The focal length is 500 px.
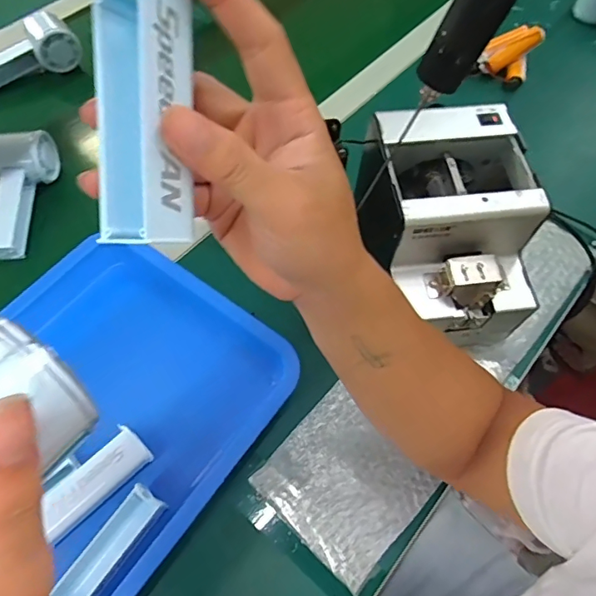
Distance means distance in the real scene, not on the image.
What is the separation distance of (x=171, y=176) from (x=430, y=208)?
0.26 metres

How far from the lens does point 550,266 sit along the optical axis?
1.757 feet

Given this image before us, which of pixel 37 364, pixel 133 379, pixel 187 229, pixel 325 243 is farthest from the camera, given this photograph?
pixel 133 379

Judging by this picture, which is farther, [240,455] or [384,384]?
[240,455]

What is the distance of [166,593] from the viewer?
0.38 m

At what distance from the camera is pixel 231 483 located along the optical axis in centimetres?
42.6

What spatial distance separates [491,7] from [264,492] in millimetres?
397

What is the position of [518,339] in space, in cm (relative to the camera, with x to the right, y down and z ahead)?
(21.9, 4.1, 49.4)

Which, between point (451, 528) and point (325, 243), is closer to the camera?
point (325, 243)

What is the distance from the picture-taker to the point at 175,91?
18.4cm

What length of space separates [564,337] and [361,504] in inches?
34.93

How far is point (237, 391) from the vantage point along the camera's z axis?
1.499 ft

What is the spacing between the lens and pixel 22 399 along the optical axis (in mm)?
140

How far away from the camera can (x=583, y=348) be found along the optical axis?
3.515ft

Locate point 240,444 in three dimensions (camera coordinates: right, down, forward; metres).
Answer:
(-0.050, 0.127, 0.432)

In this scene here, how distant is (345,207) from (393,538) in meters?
0.30

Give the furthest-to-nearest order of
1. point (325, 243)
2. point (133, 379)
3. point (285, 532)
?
1. point (133, 379)
2. point (285, 532)
3. point (325, 243)

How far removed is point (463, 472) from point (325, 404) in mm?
132

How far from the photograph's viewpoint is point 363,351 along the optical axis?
11.41 inches

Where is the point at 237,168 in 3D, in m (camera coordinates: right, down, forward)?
(-0.023, -0.050, 0.192)

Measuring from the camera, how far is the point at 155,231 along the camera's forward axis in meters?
0.18

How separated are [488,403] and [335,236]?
8.16 inches

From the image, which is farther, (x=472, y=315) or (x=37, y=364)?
(x=472, y=315)
